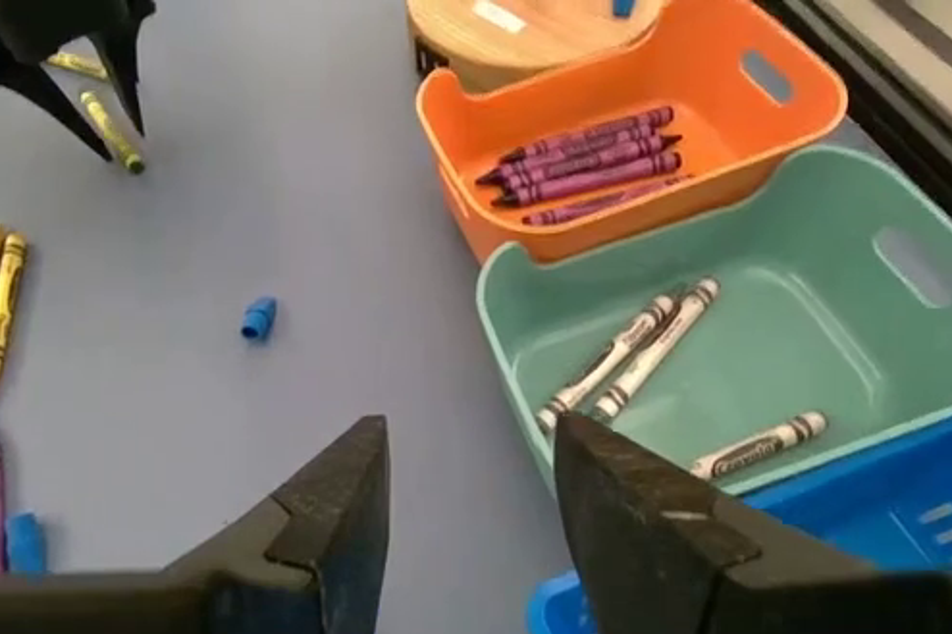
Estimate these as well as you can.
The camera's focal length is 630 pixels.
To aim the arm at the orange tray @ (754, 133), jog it 14.6 cm right and 4.5 cm up.
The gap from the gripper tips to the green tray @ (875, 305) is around 20.7 cm.
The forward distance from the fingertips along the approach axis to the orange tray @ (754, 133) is 20.3 cm.
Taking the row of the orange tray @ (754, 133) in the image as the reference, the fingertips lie below it.
